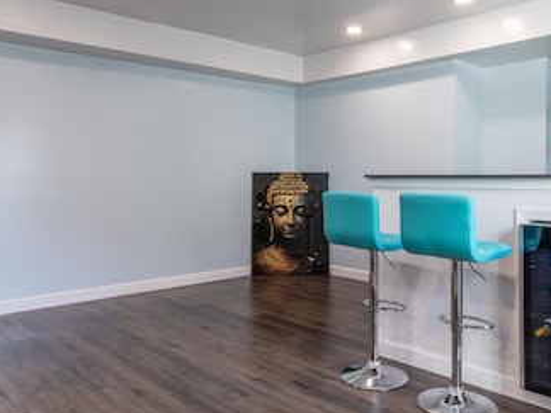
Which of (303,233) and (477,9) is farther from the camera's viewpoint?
(303,233)

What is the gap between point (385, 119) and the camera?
236 inches

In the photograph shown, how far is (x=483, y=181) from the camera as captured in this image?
9.75 ft

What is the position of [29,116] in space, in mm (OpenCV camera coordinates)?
(-2205, -815, 4882)

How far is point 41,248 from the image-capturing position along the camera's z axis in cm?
499

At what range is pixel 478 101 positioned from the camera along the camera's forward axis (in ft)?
18.5

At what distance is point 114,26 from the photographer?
4.93 metres

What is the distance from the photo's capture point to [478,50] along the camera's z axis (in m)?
4.83

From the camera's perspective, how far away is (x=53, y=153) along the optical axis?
502 centimetres

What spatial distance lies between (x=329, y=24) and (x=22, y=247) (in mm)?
3532

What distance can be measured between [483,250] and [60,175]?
394cm

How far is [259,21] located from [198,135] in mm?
1545

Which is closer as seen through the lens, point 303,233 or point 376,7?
point 376,7

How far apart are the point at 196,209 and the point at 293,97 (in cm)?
210

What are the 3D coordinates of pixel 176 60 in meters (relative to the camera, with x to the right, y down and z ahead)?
(-0.99, -1.47, 5.39)

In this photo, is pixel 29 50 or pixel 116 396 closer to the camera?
pixel 116 396

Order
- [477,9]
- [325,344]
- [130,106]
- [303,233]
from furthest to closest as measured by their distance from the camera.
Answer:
1. [303,233]
2. [130,106]
3. [477,9]
4. [325,344]

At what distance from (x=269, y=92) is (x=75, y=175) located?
269cm

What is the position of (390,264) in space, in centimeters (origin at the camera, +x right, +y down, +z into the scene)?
(78, 39, 356)

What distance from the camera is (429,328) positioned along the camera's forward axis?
3.36 metres

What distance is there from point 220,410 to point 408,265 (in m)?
1.48

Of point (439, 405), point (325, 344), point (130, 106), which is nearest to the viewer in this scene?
point (439, 405)

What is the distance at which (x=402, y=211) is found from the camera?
2.87 metres
